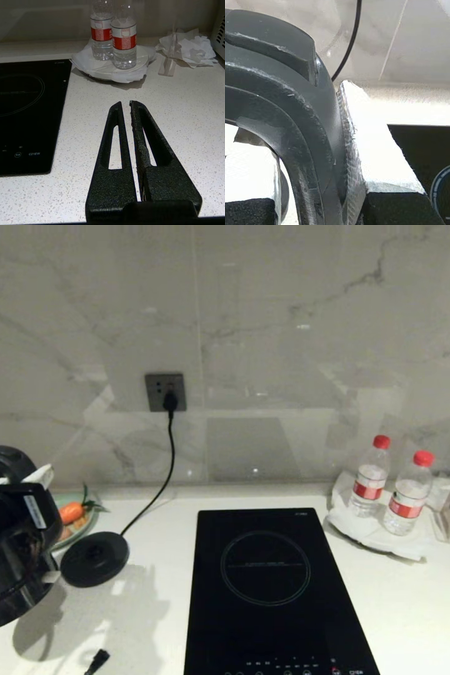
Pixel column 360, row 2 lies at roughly 46.3 cm from the camera.
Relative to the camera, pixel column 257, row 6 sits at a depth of 46.9 cm.
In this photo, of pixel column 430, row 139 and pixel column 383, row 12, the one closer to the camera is pixel column 383, row 12.
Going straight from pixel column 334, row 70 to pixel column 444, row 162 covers 24.7 cm.
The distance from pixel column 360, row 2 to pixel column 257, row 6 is 15.9 cm.
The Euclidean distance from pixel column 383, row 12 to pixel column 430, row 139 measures 24.3 cm.
